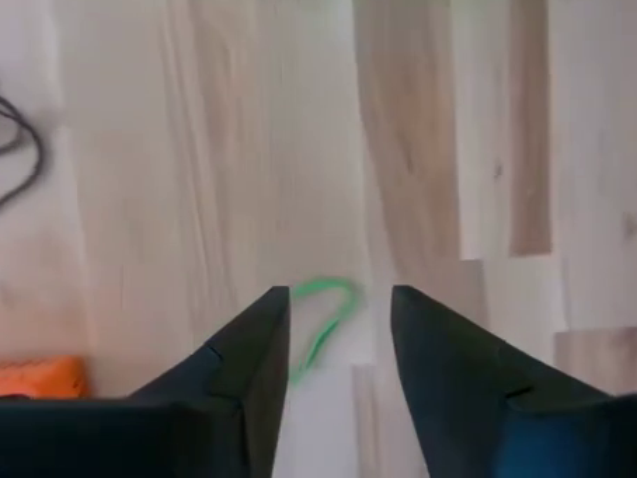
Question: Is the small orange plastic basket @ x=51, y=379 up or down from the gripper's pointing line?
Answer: down

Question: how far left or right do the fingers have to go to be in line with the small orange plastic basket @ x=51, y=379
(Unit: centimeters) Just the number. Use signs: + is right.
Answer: -11.8

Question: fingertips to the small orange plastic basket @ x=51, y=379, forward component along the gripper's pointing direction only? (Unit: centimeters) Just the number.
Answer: 6.1

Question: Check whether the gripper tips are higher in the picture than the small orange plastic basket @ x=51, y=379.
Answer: yes

